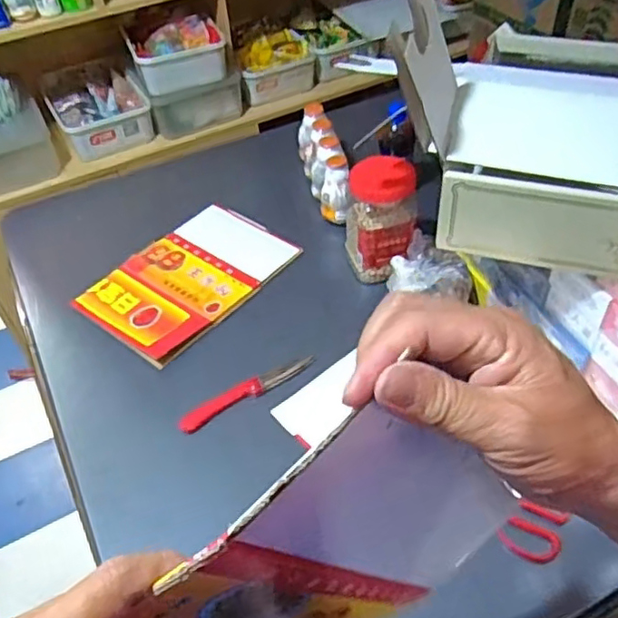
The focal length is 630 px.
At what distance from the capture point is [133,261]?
1.005m

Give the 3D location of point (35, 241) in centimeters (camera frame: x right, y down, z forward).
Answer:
(-46.0, -11.3, 106.3)

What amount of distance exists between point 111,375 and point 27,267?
0.964 ft

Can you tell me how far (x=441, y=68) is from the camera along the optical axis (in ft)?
2.078

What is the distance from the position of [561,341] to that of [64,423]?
645 millimetres

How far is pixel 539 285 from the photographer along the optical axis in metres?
0.784

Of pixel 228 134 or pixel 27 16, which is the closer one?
pixel 27 16

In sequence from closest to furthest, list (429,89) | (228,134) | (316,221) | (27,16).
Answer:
1. (429,89)
2. (316,221)
3. (27,16)
4. (228,134)

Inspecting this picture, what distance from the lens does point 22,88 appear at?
1.679 metres

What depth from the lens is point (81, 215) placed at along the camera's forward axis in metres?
1.139

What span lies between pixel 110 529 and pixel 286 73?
1.411 metres

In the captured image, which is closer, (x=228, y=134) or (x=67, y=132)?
(x=67, y=132)

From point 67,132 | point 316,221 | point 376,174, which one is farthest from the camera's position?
point 67,132

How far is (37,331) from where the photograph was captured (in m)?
0.927

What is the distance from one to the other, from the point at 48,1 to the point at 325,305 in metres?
1.013

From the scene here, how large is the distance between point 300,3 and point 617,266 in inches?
60.91

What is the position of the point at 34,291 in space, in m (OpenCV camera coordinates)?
(-0.434, -0.027, 0.999)

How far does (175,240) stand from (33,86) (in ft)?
3.044

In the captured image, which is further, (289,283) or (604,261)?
(289,283)

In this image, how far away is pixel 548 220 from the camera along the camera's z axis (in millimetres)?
647

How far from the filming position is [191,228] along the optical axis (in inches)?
41.99

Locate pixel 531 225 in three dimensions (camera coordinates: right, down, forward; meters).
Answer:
(0.232, -0.087, 0.659)

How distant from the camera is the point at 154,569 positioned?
0.246 m
